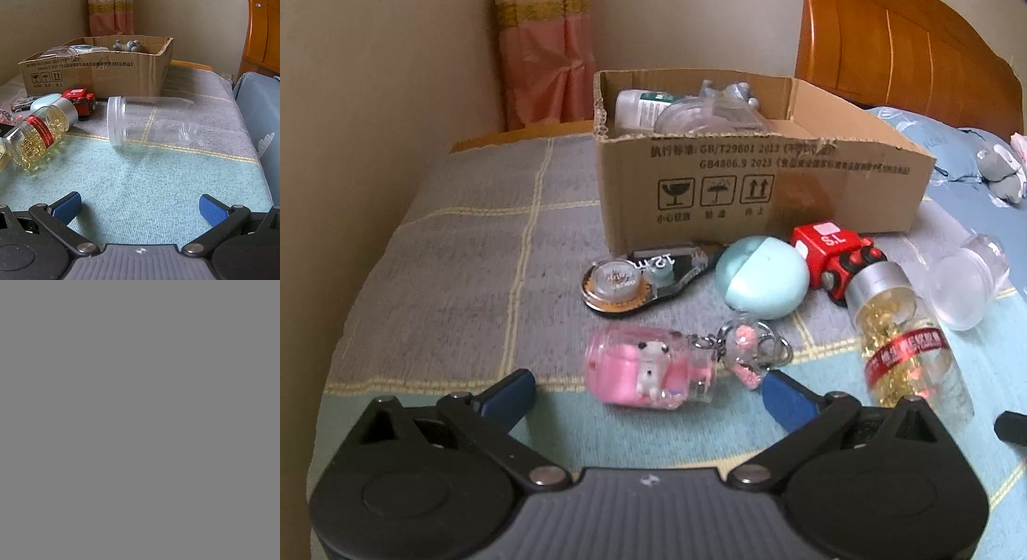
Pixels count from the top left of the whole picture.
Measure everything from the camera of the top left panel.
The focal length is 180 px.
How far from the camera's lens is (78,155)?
0.633 ft

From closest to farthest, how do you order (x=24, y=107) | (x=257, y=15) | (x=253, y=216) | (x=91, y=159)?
(x=253, y=216) < (x=91, y=159) < (x=24, y=107) < (x=257, y=15)

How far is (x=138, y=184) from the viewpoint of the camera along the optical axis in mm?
164

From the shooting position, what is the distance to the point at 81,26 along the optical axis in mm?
811

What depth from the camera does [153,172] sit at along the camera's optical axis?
0.578 feet

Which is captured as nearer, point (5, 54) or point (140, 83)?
point (140, 83)

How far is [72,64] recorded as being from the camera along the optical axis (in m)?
0.25

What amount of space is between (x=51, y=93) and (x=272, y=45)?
44.92 inches

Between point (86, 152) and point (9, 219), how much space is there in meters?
0.14

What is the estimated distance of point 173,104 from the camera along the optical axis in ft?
0.92

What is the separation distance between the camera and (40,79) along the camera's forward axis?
27.4cm

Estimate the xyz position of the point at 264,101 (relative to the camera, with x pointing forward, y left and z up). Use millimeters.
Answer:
(625, -518, 169)

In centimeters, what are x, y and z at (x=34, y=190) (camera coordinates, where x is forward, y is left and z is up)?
(15.4, 10.5, -4.8)

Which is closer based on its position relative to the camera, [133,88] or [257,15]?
[133,88]

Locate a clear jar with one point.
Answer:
(152, 121)

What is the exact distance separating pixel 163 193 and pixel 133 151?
0.200ft

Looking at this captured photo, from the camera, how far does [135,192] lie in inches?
6.22

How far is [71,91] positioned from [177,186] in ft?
0.67
